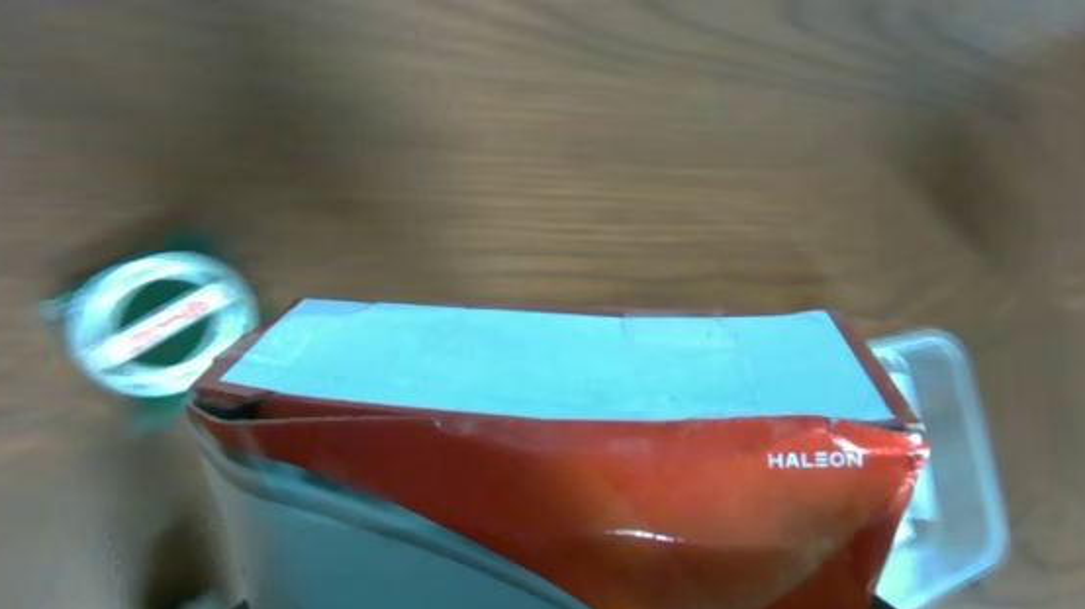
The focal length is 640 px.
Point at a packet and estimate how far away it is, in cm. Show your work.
Pixel: (565, 506)
Edge pixels: (220, 502), (907, 502)
Size in the image = 907 - 220 = 687 px
Actual size ≈ 6.6 cm
Distance from the camera = focal length * actual size / size in the image = 640 * 6.6 / 687 = 6.1 cm
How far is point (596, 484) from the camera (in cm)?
5.8
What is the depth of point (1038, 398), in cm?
55.8
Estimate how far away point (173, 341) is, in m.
0.26
